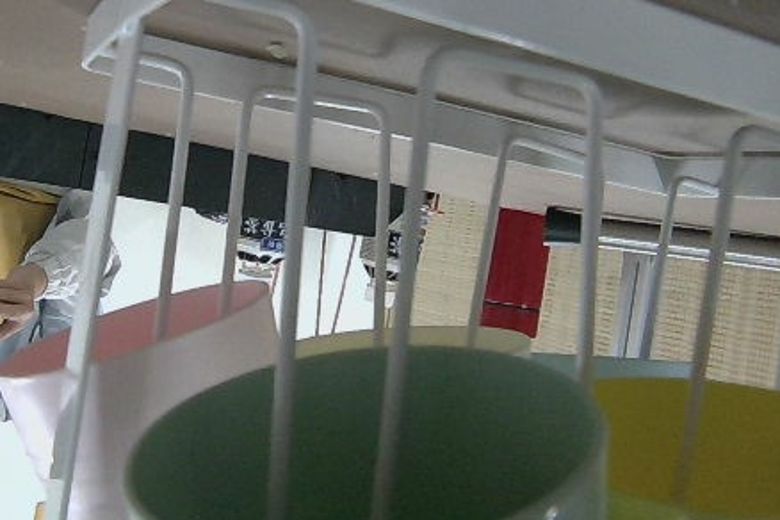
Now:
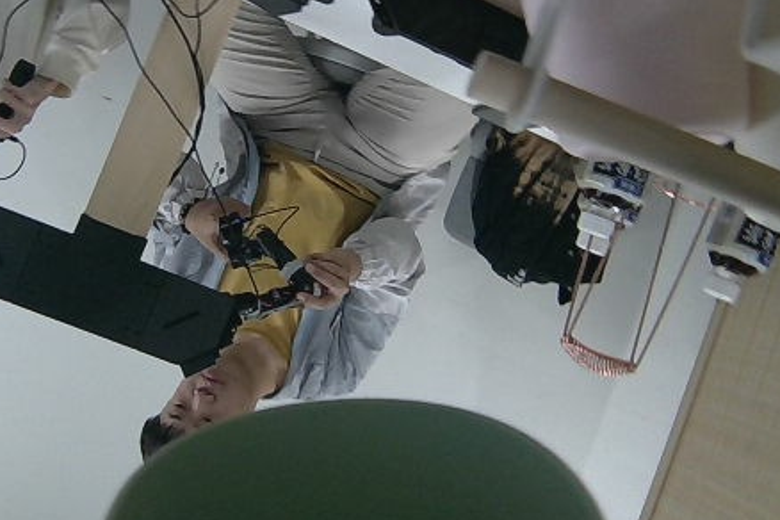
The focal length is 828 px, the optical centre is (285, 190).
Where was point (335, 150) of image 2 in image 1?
hidden
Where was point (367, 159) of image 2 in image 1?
hidden
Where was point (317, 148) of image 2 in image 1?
out of view
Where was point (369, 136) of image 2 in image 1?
hidden
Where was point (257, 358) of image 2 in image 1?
out of view
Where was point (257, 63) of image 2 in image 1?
out of view
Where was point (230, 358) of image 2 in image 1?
out of view
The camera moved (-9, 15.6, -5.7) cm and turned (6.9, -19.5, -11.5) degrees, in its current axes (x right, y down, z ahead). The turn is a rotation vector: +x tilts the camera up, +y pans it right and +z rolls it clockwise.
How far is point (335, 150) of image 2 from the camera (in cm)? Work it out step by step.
Same point in image 1: hidden, so can't triangulate
Depth by eye ≈ 165.8 cm
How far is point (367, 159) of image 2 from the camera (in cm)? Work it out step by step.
Same point in image 1: hidden, so can't triangulate
Depth by eye ≈ 164.0 cm
